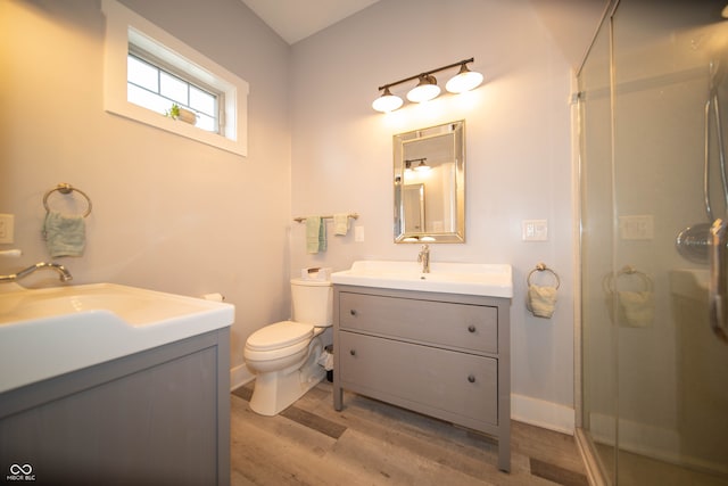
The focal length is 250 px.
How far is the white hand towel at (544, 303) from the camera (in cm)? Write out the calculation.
Edges: (542, 286), (542, 318)
Actual span: about 17.4 cm
Span in pixels = 318 - 286 = 32 px
Distance = focal length * actual span / span in pixels = 250 * 17.4 / 32 = 135.9 cm
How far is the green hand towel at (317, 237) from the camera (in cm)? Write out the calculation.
Edges: (315, 216), (317, 253)
Actual span: about 31.7 cm
Span in pixels = sqrt((317 - 315)^2 + (253 - 216)^2) = 37 px
Distance = focal length * actual span / span in pixels = 250 * 31.7 / 37 = 214.2 cm
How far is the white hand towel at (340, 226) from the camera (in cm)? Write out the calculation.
Edges: (341, 213), (341, 235)
Actual span: about 17.6 cm
Span in pixels = 235 - 213 = 22 px
Distance = focal length * actual span / span in pixels = 250 * 17.6 / 22 = 200.0 cm
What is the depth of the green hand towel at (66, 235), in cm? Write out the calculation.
Edges: (55, 212), (55, 258)
Actual span: about 20.4 cm
Span in pixels = 258 - 212 = 46 px
Distance = focal length * actual span / span in pixels = 250 * 20.4 / 46 = 110.9 cm
